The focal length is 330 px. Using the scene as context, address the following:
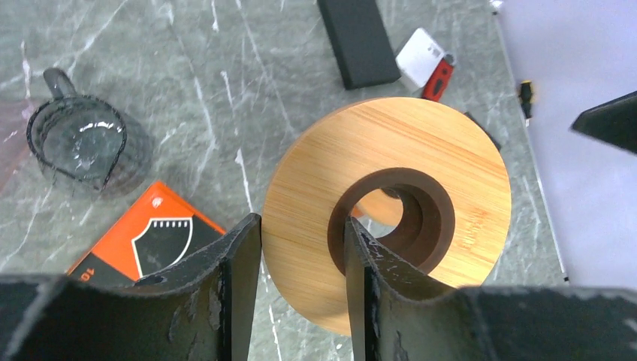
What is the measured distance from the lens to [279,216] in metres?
0.138

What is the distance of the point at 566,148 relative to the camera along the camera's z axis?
2.200ft

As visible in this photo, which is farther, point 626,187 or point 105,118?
point 626,187

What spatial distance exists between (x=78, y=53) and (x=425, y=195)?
447mm

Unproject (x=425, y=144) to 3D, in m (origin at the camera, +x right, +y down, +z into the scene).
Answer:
(0.046, -0.017, 0.139)

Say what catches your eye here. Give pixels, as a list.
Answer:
- wooden ring [421, 143]

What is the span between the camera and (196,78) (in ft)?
1.441

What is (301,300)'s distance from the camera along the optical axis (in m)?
0.151

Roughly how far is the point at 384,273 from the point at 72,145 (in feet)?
1.269

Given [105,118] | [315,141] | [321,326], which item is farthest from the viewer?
[105,118]

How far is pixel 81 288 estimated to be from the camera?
3.9 cm

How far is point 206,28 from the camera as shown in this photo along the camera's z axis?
455 mm

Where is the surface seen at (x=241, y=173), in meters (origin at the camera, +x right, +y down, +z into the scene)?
(-0.104, -0.013, 0.442)

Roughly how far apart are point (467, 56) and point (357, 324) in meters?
0.692

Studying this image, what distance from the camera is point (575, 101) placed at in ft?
2.110

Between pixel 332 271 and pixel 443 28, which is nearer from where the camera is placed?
pixel 332 271

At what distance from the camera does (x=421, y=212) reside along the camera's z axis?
0.161m

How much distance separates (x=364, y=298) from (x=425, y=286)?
0.024 metres
